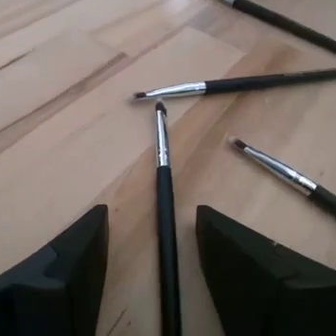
What is the forward (approach-axis) distance from the jaw tips to the slant at (321, 193), in inches? Answer in JSON.
Answer:
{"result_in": 0.5}
Where do I need to move, side to side and up and down, to be pointing at the slant at (321, 193), in inches? Answer in JSON. Count right and down as positive.
Answer:
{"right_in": 2.6, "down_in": -0.2}
